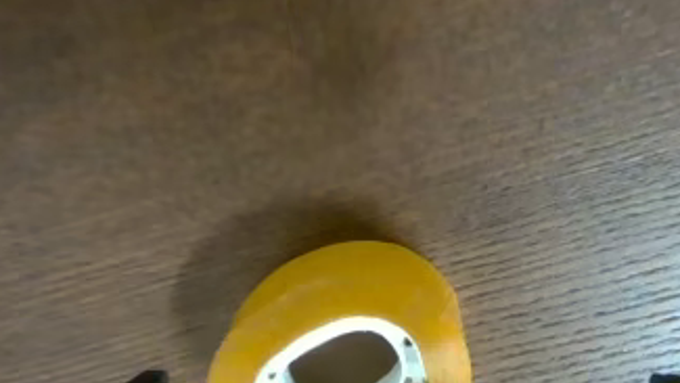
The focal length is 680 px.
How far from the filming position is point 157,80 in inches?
5.99

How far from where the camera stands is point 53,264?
16.7 centimetres

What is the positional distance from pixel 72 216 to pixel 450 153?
0.289 ft

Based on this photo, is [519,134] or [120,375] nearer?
[519,134]

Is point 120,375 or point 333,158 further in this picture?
point 120,375

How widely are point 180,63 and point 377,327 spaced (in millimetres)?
71

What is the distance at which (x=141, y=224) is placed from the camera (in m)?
0.16

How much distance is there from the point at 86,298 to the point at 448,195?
8.9 centimetres

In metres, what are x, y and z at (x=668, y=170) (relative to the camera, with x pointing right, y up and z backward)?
(0.075, 0.005, -0.147)

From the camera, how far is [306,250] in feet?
0.53

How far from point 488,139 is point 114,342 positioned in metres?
0.10

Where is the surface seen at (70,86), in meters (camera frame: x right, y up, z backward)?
(-0.058, 0.023, -0.155)

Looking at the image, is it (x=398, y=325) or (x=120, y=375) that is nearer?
(x=398, y=325)

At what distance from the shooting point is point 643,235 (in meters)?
0.15

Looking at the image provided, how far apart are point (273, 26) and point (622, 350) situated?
0.370 feet

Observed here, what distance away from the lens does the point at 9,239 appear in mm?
167

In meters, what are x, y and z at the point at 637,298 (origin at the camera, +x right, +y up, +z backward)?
(0.071, -0.026, -0.157)

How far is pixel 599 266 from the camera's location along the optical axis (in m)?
0.16

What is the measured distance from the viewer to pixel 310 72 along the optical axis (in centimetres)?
14.8

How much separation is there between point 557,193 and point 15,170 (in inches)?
4.84

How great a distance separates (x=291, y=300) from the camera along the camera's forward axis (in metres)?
0.15
